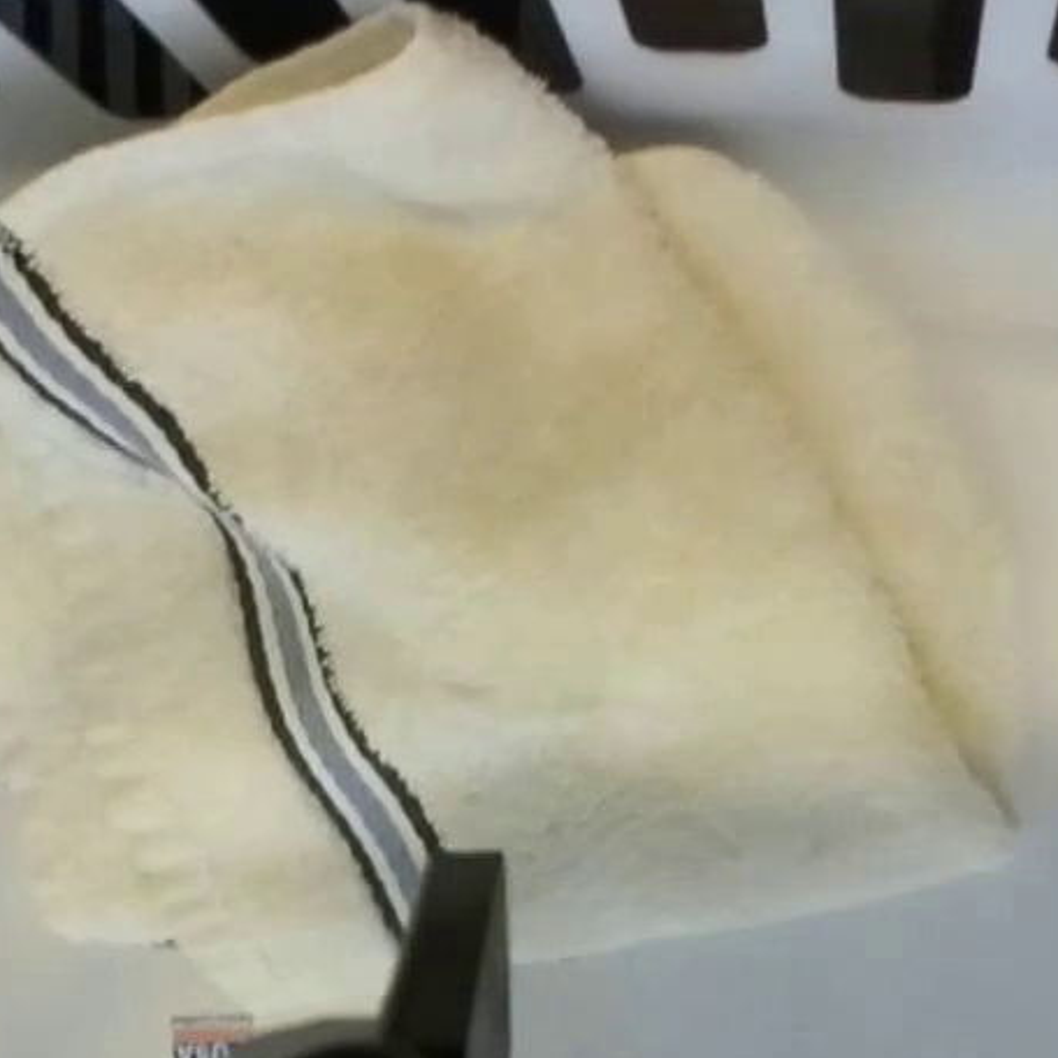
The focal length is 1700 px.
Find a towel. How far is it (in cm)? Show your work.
Position in the image: (421, 467)
Edge pixels: (267, 66), (605, 948)
Size in the image = sqrt((605 - 267)^2 + (948 - 66)^2) = 945 px
Physical size: about 15.9 cm
Depth = focal length * physical size / size in the image = 1700 * 15.9 / 945 = 28.6 cm
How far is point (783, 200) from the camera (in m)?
0.291
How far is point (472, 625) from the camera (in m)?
0.283
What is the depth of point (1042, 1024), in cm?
31.9
